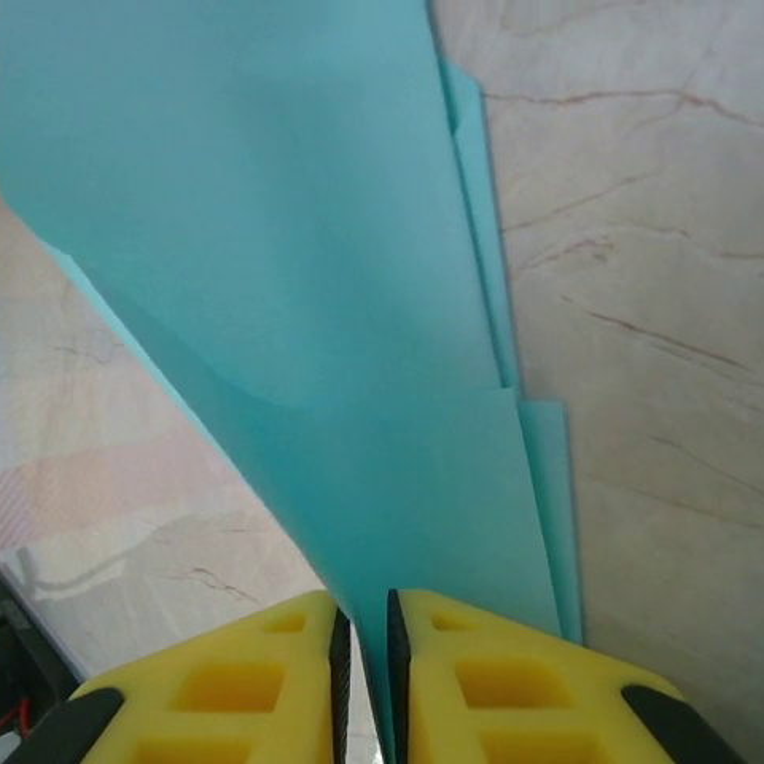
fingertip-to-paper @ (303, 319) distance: 4.8 cm
